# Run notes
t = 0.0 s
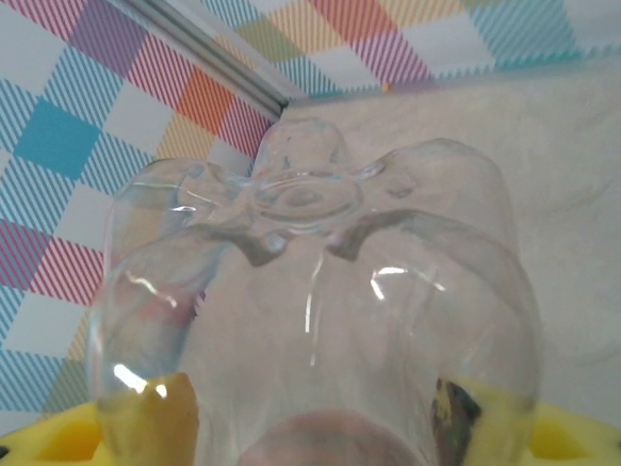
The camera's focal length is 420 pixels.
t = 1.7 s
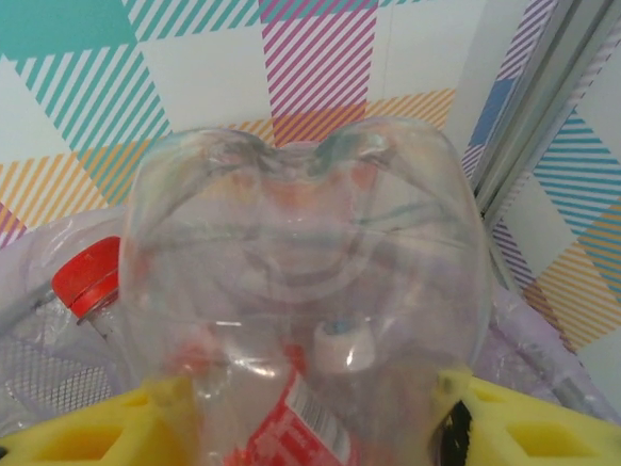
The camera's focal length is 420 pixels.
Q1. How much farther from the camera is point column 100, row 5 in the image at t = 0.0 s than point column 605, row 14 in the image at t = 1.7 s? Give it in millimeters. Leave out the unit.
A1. 285

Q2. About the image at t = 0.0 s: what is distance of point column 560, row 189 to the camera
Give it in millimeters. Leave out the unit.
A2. 388

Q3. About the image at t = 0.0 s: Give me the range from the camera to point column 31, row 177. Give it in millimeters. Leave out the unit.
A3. 575

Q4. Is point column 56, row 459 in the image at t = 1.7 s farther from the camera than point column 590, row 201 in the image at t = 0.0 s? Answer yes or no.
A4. no

